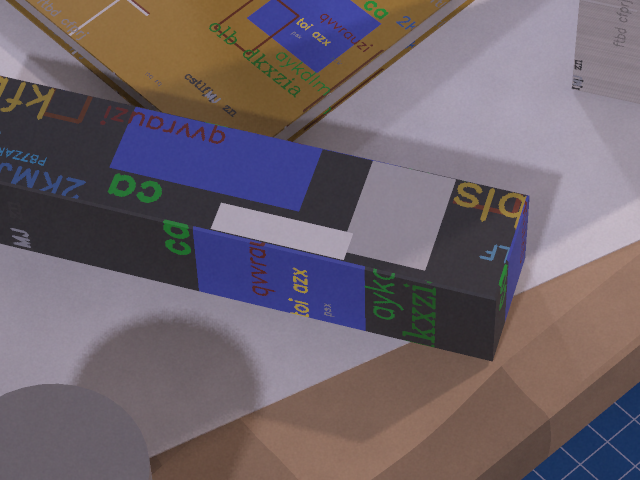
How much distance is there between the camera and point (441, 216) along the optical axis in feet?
2.820

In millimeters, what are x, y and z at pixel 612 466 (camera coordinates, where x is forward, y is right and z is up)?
(1873, 206, -160)

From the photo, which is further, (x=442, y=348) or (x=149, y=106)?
(x=149, y=106)

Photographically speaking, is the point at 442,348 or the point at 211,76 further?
the point at 211,76

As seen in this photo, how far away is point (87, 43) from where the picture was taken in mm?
939

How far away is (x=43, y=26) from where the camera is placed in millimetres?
957

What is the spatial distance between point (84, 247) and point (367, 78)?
124 mm

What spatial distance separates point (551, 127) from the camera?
3.040 ft

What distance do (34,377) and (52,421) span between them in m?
0.111

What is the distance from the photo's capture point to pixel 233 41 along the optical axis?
938mm

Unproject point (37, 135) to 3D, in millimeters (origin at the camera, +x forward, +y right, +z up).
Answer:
(883, -94, 35)

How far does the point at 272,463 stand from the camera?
0.851 m

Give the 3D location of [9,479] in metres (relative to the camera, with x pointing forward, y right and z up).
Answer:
(0.750, -0.088, -0.068)

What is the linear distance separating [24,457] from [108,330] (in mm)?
131

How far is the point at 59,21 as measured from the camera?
94.5 cm

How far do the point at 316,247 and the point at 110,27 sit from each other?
0.139 meters

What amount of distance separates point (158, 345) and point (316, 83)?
11.4cm

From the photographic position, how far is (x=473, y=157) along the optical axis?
0.920 m

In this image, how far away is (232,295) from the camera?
884 mm

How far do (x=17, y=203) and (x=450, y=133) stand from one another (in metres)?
0.155

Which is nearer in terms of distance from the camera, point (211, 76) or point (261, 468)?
point (261, 468)
